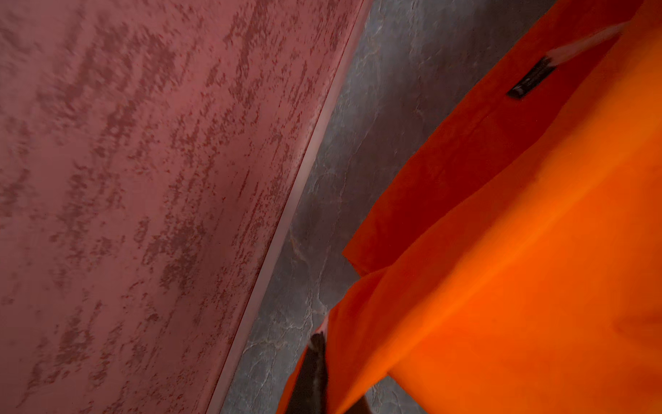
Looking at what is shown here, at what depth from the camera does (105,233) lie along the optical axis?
183 millimetres

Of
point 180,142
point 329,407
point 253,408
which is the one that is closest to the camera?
point 329,407

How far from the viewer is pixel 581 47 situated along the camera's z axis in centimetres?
19.9

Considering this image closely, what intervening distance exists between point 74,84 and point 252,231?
0.20 metres

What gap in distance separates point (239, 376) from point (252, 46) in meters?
0.36

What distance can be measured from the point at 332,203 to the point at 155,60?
0.658ft

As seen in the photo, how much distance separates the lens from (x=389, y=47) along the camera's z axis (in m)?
0.29

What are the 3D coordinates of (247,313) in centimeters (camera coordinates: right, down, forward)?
(-11.3, 13.6, 32.9)

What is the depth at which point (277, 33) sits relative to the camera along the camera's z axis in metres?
0.25

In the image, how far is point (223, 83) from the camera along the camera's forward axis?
8.69 inches

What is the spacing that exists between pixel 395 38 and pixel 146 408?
49.0cm

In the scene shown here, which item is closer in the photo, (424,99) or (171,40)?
(171,40)

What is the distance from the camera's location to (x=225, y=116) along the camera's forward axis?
23.2 centimetres

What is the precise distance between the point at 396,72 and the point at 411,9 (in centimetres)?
7.6

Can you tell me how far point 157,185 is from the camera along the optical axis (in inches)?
7.97

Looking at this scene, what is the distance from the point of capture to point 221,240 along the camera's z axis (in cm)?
27.6

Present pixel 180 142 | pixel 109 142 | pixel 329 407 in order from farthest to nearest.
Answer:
pixel 180 142
pixel 109 142
pixel 329 407

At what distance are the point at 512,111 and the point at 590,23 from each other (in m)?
0.08

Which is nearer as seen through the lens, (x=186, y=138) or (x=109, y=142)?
(x=109, y=142)

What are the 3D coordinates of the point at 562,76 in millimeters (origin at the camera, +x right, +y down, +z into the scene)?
(190, -100, 202)

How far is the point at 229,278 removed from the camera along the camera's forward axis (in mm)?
307

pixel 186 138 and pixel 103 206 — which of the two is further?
pixel 186 138

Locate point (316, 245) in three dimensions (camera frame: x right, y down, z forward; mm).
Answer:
(-18, 44, 295)
